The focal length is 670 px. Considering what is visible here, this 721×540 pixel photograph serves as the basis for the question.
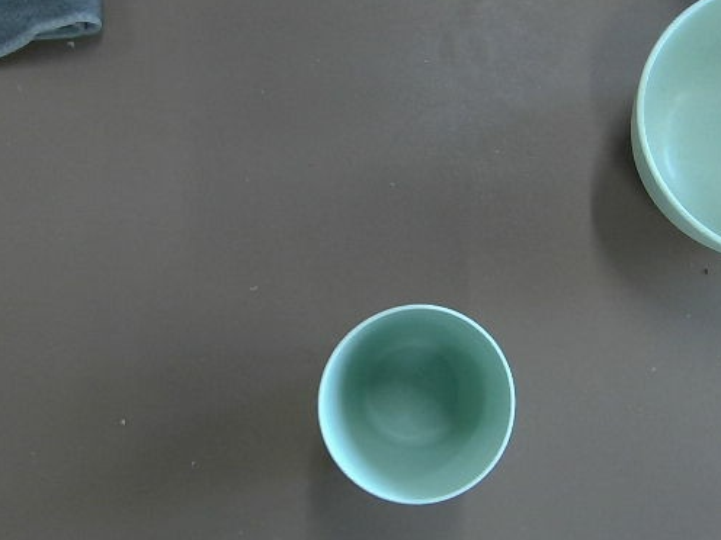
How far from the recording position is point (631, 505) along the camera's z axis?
0.33 m

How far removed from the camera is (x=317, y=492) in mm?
341

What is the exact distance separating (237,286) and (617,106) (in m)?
0.23

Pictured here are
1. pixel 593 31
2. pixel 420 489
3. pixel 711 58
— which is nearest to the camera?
pixel 420 489

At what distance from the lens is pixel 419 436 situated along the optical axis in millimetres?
337

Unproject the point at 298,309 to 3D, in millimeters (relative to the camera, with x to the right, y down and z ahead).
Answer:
(-32, 21, 353)

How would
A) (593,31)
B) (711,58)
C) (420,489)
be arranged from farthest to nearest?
1. (593,31)
2. (711,58)
3. (420,489)

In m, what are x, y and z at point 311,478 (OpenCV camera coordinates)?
(-0.024, 0.105, 0.342)

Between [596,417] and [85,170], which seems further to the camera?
[85,170]

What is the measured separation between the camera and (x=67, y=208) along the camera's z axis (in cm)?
36.7

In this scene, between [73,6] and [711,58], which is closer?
[711,58]

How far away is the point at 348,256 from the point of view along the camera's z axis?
35.5 centimetres

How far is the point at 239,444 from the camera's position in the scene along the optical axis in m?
0.35

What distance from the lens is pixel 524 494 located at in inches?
13.14

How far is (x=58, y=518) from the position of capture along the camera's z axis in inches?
13.67

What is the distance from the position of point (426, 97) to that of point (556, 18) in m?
0.09

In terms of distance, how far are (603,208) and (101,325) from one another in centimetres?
27.1

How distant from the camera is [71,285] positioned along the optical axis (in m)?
0.36

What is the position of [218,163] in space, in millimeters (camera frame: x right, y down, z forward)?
(-76, -58, 366)

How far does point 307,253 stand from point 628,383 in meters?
0.18

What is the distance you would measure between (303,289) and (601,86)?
194 millimetres

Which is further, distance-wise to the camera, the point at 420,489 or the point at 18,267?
the point at 18,267

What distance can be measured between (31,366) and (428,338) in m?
0.21
